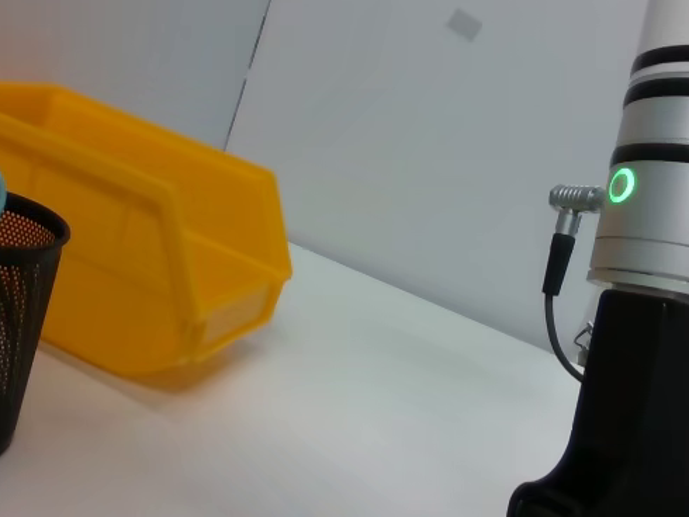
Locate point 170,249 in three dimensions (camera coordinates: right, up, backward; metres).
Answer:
(-0.092, 0.005, -0.448)

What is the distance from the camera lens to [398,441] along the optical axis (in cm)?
53.6

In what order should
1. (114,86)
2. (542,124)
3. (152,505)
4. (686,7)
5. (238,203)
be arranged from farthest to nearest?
1. (542,124)
2. (114,86)
3. (238,203)
4. (152,505)
5. (686,7)

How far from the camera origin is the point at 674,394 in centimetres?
30.6

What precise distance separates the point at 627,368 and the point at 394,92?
572 millimetres

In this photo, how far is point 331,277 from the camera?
2.695 ft

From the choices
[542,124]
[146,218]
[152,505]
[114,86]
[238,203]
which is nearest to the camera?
[152,505]

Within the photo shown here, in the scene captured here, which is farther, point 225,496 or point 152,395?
point 152,395

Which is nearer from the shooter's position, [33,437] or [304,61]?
[33,437]

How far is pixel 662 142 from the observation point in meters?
0.317

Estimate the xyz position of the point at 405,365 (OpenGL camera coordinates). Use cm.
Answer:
(4.6, -8.2, -66.2)

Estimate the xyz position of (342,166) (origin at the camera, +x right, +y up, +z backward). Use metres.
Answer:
(-0.002, 0.094, -0.872)

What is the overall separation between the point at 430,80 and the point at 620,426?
0.573 metres

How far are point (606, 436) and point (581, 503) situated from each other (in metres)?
0.025

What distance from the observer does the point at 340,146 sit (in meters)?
0.868

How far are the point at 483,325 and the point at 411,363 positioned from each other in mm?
186

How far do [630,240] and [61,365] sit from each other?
31.6 cm

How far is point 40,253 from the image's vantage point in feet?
1.133

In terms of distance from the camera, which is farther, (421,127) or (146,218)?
(421,127)

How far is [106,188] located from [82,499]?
0.538ft

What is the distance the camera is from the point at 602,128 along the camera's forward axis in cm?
80.3

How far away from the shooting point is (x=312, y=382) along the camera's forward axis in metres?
0.575

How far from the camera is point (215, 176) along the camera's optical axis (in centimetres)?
56.9
